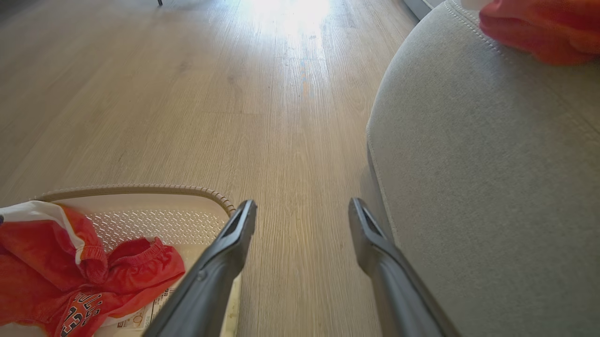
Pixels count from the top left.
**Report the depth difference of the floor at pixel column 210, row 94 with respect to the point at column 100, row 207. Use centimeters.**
That's about 37.5 cm.

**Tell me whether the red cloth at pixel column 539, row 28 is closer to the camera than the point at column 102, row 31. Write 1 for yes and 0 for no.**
1

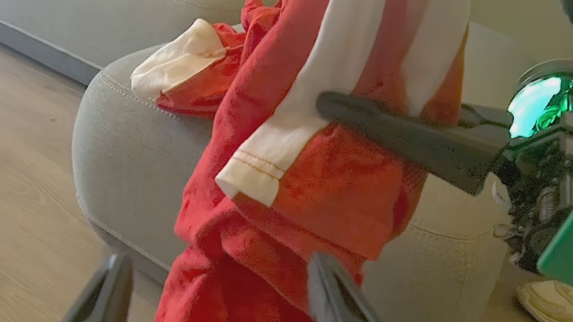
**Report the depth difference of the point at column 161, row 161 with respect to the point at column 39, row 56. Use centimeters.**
That's about -67.1 cm.

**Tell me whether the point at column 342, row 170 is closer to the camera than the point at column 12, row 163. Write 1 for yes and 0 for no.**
1

